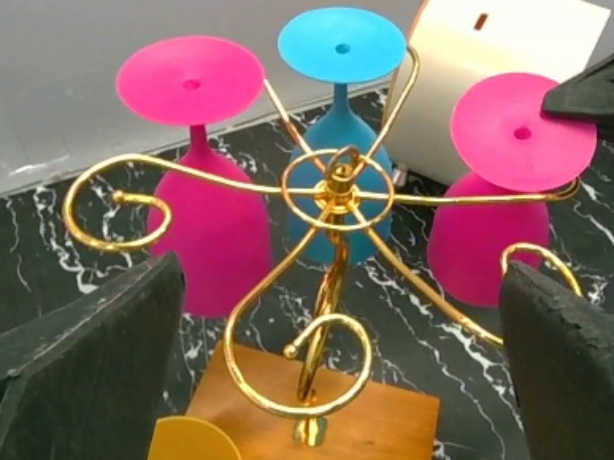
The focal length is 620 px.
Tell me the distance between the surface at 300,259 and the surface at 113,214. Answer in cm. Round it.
Approx. 22 centimetres
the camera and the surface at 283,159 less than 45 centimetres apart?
No
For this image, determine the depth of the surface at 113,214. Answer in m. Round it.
Approx. 0.72 metres
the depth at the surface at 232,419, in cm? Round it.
Approx. 54 centimetres
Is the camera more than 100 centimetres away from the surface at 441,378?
No
